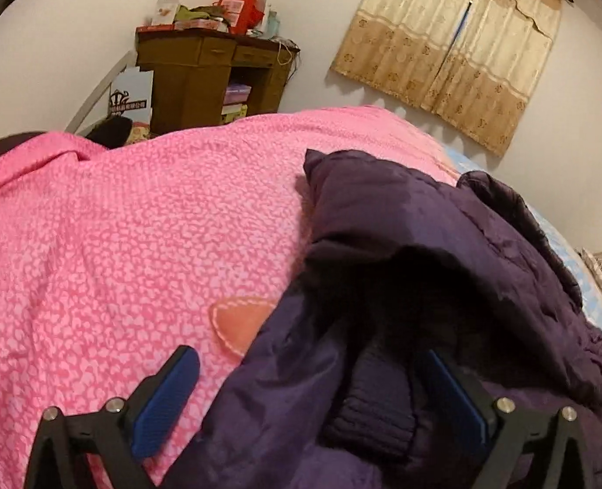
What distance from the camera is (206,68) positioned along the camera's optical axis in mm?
1087

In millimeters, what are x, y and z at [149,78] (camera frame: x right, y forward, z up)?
(-804, 1064, 913)

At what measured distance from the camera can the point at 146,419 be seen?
6.0cm

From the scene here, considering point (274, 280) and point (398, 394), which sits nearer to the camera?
point (398, 394)

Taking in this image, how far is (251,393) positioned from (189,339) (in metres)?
0.04

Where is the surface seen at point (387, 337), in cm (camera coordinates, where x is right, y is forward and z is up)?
(4.0, 11.4, -4.2)

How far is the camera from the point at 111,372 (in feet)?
0.28

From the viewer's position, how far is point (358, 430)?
85 millimetres

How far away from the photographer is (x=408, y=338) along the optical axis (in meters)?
0.12

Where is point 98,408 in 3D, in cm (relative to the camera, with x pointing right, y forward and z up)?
(-8.7, 7.2, -6.5)

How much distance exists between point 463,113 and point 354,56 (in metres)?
0.88

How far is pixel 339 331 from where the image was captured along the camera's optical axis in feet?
0.39

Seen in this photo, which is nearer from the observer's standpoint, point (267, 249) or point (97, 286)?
point (97, 286)

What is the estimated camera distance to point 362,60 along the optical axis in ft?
5.21

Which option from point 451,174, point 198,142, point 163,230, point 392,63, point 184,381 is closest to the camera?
point 184,381

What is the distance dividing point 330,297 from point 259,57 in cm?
179.9

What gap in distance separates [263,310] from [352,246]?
5.6 centimetres

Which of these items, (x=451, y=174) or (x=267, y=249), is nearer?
(x=267, y=249)

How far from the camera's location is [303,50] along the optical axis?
5.658 feet

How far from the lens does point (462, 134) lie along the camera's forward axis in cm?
160.5

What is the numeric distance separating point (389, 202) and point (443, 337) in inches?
2.79

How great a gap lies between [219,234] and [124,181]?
0.10m

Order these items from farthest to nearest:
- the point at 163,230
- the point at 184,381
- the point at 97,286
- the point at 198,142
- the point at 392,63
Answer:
the point at 392,63, the point at 198,142, the point at 163,230, the point at 97,286, the point at 184,381
